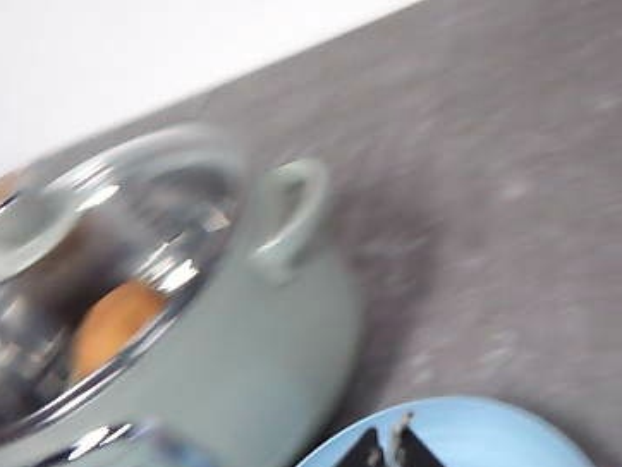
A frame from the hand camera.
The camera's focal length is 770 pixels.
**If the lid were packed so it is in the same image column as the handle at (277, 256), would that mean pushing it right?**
yes

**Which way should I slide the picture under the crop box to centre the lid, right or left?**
right

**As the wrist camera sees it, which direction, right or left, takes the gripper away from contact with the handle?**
right

